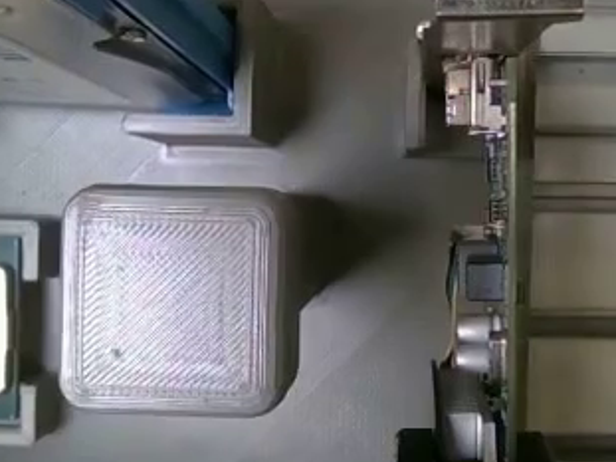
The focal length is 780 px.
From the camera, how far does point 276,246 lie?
0.331 feet

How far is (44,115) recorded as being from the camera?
0.247m

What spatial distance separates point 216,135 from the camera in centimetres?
20.9

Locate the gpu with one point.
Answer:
(496,227)

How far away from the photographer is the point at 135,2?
0.439ft

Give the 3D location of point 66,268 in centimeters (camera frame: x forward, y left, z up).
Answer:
(10.3, 3.0, -0.5)

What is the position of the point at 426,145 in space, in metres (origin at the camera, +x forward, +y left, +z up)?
(0.202, -0.031, 0.022)

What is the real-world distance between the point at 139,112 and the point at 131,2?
9.9cm

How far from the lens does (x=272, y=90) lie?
228mm

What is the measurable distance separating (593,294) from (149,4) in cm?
16.2

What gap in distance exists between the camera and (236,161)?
9.57 inches

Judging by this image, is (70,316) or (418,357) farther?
(418,357)

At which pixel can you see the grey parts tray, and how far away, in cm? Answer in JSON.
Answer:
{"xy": [357, 227], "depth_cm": 24.0}

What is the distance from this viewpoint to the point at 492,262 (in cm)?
14.2

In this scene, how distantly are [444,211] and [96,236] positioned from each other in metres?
0.152

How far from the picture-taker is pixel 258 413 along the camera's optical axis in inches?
4.02

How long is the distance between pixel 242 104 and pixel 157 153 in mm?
51

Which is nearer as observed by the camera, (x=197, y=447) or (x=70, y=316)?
(x=70, y=316)
